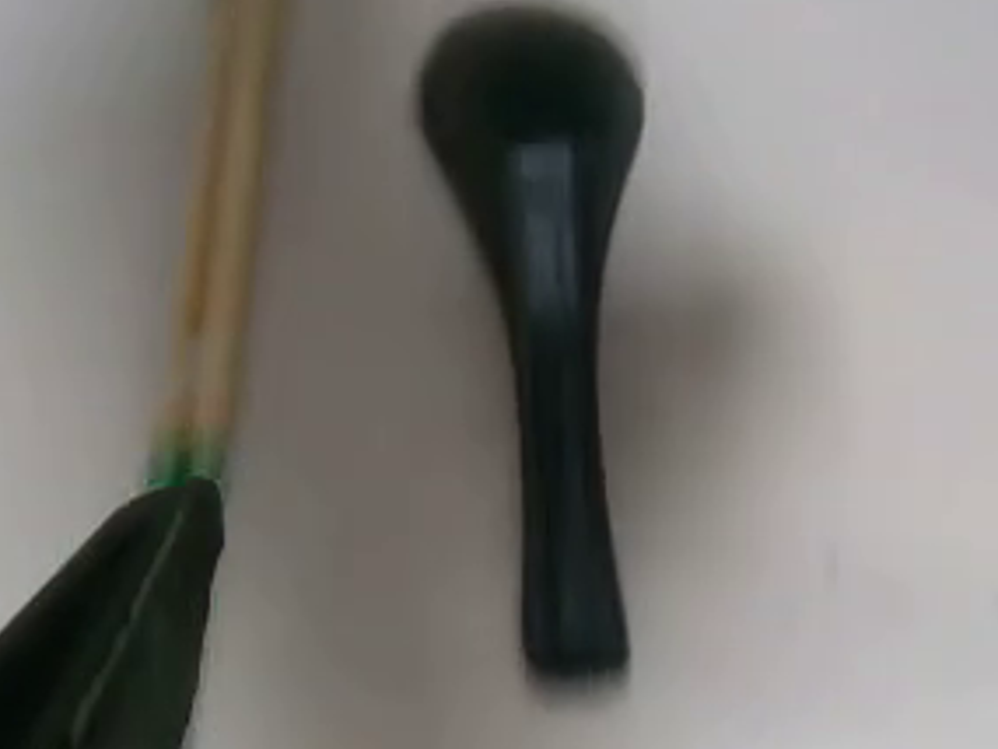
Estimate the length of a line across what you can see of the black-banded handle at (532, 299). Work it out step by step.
Physical size: about 13.9 cm
Edges: (532, 8), (532, 663)
Size in the image = 663 - 8 = 655 px
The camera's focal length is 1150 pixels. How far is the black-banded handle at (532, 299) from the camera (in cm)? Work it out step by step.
Depth = focal length * physical size / size in the image = 1150 * 13.9 / 655 = 24.4 cm
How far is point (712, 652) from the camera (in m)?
0.242
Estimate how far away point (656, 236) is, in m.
0.250
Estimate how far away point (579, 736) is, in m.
0.240
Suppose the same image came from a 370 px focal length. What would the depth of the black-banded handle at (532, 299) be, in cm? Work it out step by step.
Depth = focal length * physical size / size in the image = 370 * 13.9 / 655 = 7.9 cm
